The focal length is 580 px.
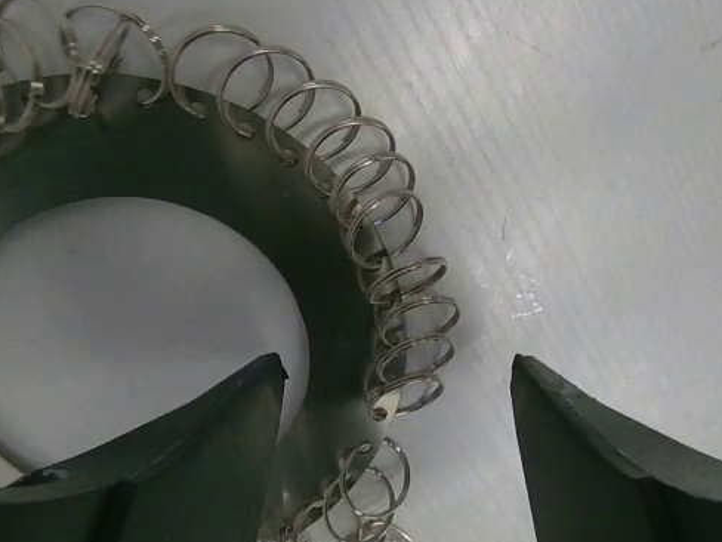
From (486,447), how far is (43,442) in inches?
4.83

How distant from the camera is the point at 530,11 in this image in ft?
0.46

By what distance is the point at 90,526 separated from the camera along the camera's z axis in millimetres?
62

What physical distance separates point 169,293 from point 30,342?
0.04 meters

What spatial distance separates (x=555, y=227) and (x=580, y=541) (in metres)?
0.09

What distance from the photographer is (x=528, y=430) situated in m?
0.13

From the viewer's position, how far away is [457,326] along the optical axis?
16.0cm

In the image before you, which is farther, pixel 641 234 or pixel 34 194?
pixel 641 234

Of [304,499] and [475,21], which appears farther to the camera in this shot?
[304,499]

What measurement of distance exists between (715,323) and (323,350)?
0.396ft

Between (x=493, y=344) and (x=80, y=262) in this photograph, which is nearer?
(x=80, y=262)

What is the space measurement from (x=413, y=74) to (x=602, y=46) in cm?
4.9

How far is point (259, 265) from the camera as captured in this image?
0.15 m

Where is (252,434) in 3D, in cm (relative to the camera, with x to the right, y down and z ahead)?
(-2.3, 3.5, 12.3)

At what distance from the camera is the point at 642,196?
0.16m

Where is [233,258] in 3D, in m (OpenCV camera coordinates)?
(-0.031, -0.003, 0.147)

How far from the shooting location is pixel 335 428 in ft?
0.54

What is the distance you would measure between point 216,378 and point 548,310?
0.09 meters

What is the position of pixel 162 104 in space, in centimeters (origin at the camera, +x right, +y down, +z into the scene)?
(-4.4, -3.7, 13.4)

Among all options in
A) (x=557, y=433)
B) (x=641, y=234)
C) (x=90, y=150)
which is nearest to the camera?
(x=557, y=433)

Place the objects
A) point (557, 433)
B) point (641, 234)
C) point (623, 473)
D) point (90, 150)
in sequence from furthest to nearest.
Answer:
point (641, 234) > point (90, 150) > point (557, 433) > point (623, 473)

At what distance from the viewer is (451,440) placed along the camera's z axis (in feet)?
0.56

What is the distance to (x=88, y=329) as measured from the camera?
0.482 feet
